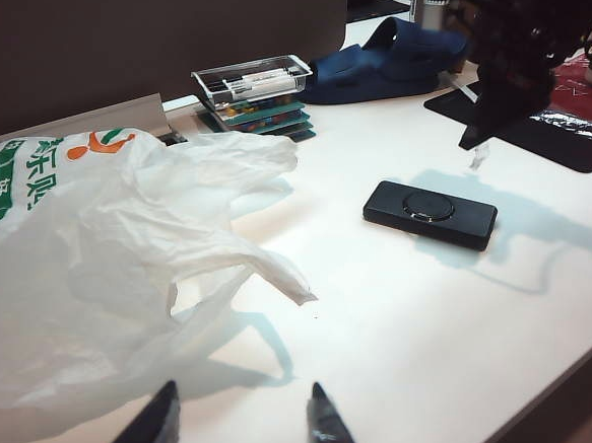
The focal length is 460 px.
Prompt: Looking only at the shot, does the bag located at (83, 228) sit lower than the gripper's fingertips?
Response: no

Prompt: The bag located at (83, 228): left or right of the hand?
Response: left

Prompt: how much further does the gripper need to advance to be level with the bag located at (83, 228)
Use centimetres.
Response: 20.2

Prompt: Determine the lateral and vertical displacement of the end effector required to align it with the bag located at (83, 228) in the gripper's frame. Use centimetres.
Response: left 13.0 / down 7.9

